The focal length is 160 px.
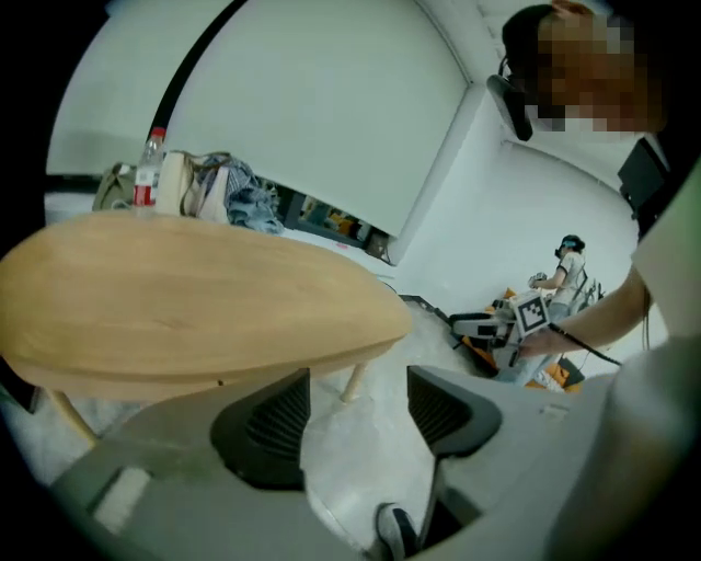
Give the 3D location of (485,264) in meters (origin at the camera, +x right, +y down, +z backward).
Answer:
(1.557, -0.227, -1.651)

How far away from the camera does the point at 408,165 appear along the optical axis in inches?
41.66

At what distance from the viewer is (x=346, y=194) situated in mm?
976

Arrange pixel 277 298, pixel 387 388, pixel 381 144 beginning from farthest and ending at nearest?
pixel 381 144 → pixel 387 388 → pixel 277 298

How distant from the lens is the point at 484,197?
1596mm

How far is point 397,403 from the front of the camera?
64.9 centimetres

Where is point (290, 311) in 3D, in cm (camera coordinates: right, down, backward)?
(-9.7, 4.3, -24.0)

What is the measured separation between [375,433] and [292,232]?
3.510 feet

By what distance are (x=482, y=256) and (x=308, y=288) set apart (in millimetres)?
2137

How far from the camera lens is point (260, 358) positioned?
0.513ft

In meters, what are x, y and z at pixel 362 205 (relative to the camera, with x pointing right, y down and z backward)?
(0.053, -0.539, -1.071)

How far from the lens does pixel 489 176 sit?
1477 millimetres

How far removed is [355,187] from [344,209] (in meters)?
0.16

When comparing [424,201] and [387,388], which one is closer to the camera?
[387,388]

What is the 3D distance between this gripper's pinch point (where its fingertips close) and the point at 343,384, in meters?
0.66

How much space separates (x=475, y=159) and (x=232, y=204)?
203.9cm

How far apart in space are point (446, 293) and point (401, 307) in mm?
1796

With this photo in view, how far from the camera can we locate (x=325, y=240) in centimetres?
113.8

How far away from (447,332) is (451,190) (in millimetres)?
1463

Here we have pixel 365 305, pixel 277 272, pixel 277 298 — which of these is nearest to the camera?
pixel 277 298

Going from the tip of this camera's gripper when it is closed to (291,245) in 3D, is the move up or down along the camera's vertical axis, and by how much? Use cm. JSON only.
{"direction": "up", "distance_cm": 17.6}

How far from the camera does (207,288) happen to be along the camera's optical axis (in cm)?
18.8

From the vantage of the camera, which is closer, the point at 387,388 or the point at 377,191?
the point at 387,388

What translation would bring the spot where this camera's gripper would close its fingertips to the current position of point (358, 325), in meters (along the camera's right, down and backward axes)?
(0.000, 0.024, -0.185)

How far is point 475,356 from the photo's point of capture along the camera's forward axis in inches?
56.35

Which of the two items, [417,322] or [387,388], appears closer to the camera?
[387,388]

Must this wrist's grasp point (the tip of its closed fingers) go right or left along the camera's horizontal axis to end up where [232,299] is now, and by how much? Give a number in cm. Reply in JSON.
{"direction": "left", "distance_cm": 17.6}
